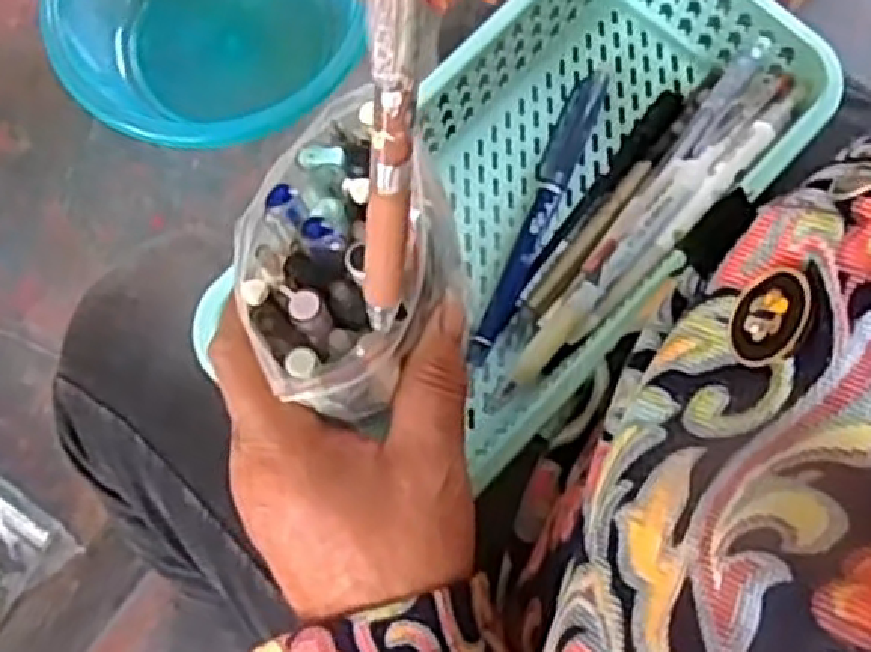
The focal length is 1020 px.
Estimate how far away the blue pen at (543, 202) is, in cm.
43.6
